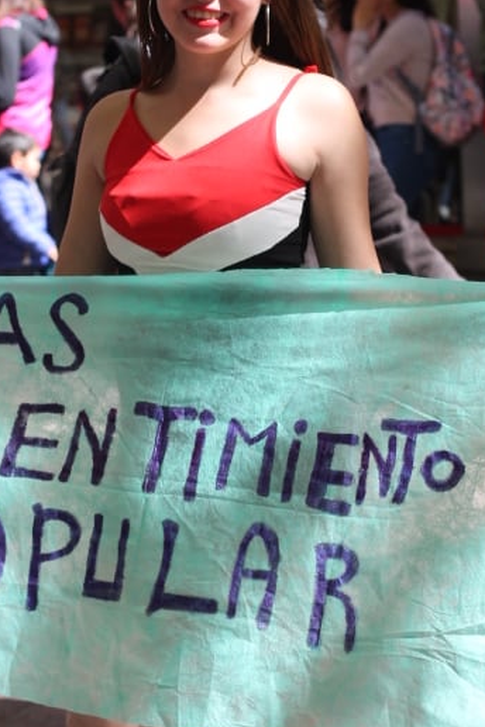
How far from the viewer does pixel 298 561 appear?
2.97m

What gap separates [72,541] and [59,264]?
564 mm

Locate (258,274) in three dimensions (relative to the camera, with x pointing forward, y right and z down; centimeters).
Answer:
(305, 3, -15)

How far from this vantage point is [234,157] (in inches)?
121

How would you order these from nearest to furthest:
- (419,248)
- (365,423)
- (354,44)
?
(365,423)
(419,248)
(354,44)

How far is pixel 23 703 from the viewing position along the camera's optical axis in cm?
499

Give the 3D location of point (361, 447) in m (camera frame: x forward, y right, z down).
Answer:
(2.96, 0.19, 0.13)

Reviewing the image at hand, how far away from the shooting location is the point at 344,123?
123 inches

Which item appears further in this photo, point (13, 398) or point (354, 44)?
point (354, 44)

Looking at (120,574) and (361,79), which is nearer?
(120,574)

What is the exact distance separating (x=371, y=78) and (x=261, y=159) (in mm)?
7397

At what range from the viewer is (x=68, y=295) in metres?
3.20

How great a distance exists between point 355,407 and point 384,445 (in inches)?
3.2

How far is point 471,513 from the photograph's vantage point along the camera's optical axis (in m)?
2.85

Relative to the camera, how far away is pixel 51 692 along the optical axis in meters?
3.12

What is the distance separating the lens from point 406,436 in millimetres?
2929

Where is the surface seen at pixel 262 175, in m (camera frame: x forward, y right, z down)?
(3.07, 0.03, -0.31)

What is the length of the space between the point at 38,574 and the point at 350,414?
0.62 m

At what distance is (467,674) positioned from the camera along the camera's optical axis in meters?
2.84

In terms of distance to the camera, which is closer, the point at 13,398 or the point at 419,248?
the point at 13,398

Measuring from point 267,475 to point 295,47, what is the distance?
2.60 ft

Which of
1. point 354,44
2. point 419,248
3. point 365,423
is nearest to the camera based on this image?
point 365,423

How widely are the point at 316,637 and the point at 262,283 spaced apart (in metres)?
0.58
